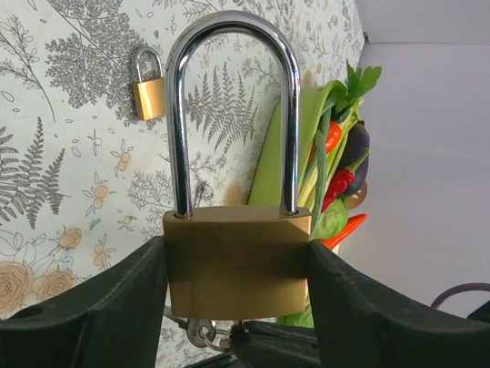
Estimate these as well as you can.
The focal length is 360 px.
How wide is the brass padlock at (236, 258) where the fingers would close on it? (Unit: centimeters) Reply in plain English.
To fit around the brass padlock at (236, 258), the fingers should spread 4.7 cm.
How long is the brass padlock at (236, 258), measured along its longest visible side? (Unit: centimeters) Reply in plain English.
The physical length of the brass padlock at (236, 258) comes to roughly 11.4 cm.
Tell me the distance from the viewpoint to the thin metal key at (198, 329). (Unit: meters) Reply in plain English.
Along the camera's viewing axis, the thin metal key at (198, 329) is 0.185 m out.
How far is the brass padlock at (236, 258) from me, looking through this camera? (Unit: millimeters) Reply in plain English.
Measured from the camera, the brass padlock at (236, 258) is 137 mm away.
